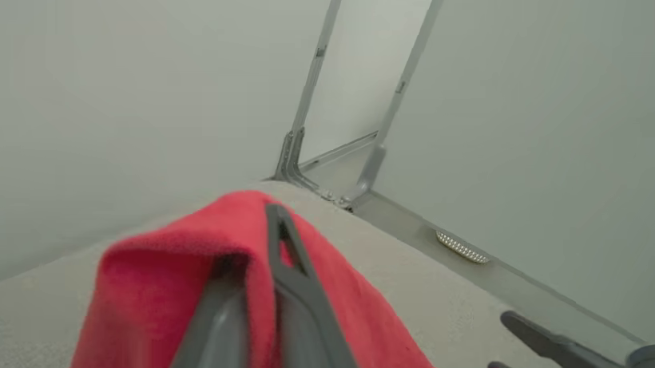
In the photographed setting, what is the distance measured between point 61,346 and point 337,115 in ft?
4.204

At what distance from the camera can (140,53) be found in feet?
2.123

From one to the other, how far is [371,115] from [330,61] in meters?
0.568

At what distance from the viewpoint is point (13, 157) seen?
1.737 ft

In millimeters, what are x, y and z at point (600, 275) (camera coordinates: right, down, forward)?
(737, 249, 1148)

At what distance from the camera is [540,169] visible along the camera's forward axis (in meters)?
1.139

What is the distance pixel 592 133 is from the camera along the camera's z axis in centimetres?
106.4

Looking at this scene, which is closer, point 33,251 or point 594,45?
point 33,251

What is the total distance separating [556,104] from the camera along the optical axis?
1.080 m

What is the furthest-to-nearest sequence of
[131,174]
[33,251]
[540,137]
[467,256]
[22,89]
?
1. [467,256]
2. [540,137]
3. [131,174]
4. [33,251]
5. [22,89]

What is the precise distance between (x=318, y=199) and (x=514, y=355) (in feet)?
1.070

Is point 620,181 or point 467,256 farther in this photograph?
point 467,256

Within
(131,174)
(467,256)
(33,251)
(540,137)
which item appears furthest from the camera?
(467,256)

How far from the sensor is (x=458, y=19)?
1119mm

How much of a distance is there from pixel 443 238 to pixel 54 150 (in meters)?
1.150

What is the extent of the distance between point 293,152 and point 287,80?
279 mm

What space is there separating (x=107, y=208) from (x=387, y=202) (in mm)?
912

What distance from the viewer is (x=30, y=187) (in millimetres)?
574

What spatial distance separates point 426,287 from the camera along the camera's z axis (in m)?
0.508

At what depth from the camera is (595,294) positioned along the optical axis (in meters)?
1.167

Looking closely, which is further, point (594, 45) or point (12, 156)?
point (594, 45)

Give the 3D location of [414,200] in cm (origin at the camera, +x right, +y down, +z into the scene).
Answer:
(28.2, 5.6, 132.6)

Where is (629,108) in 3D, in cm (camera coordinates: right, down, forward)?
(71.7, -18.0, 101.7)
